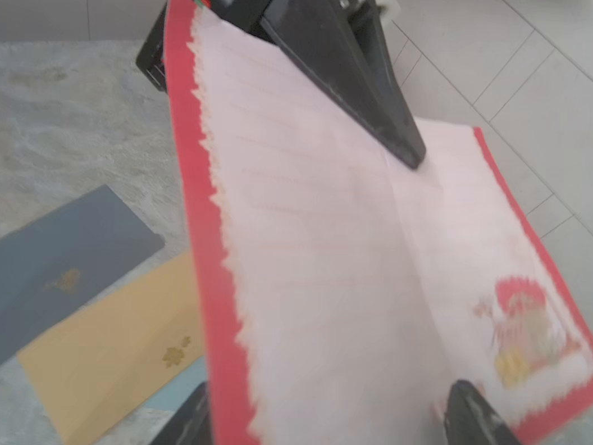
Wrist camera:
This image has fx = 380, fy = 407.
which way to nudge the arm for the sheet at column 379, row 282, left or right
right

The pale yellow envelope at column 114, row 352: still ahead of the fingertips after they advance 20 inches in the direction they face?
no

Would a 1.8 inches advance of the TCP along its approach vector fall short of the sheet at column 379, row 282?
no

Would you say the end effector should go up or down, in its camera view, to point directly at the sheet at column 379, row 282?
up

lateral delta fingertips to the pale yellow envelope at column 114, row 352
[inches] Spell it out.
left nine inches

